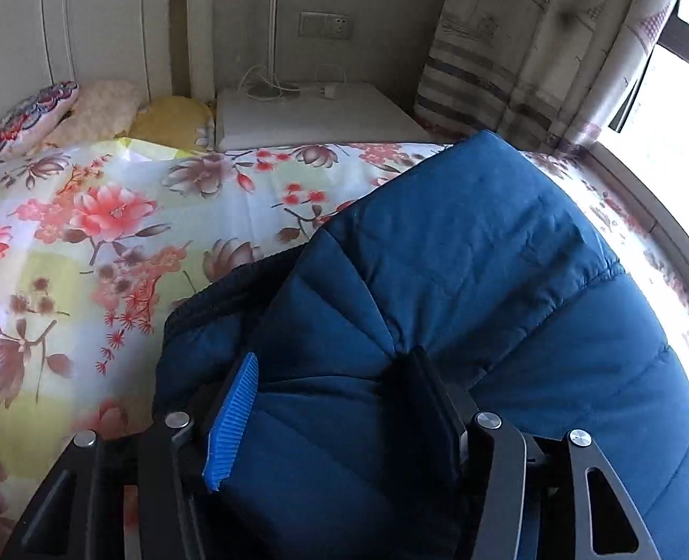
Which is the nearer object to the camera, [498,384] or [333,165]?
[498,384]

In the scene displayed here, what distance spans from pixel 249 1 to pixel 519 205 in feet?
3.121

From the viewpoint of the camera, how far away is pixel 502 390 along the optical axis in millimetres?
110

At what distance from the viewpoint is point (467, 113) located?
0.781 meters

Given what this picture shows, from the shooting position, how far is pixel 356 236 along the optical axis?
0.140 metres

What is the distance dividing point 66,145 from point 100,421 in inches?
24.89

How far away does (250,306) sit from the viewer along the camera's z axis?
14.7 cm

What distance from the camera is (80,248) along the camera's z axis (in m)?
0.199

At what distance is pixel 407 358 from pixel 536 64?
79.4 centimetres

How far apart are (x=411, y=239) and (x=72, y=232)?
0.261 metres

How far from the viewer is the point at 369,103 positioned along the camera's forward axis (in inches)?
33.16

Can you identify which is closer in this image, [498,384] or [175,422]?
[175,422]

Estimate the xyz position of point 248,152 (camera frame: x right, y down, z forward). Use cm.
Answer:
(-10.4, -14.0, 33.1)

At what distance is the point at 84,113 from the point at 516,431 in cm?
89.1

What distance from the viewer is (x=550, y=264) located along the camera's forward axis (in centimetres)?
13.5

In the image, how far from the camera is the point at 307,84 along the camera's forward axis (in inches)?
34.54

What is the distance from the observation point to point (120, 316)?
0.186 m

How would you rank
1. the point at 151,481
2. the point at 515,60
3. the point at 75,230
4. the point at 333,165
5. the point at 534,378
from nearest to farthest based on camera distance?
the point at 151,481 < the point at 534,378 < the point at 75,230 < the point at 333,165 < the point at 515,60

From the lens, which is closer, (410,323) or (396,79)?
(410,323)

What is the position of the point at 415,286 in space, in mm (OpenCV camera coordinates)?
(28, 2, 130)

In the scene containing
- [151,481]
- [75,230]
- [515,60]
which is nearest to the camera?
[151,481]

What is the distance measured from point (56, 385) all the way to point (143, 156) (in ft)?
0.857

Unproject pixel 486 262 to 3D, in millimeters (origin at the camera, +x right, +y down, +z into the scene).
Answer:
(64, -8, 138)
